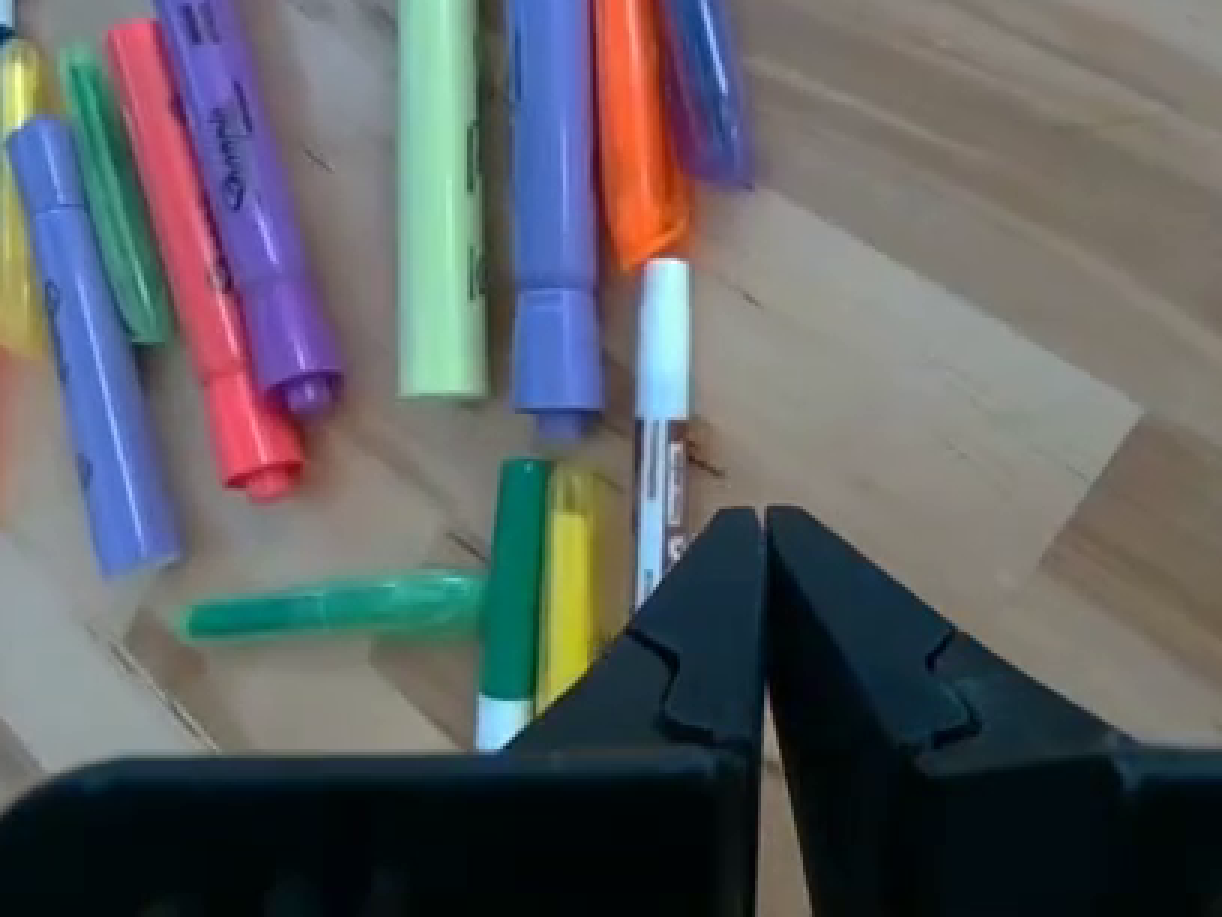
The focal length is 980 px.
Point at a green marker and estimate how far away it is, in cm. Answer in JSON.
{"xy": [441, 247], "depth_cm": 19.4}
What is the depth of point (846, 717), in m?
0.07
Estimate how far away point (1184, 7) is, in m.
0.16
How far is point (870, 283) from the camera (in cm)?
17.8
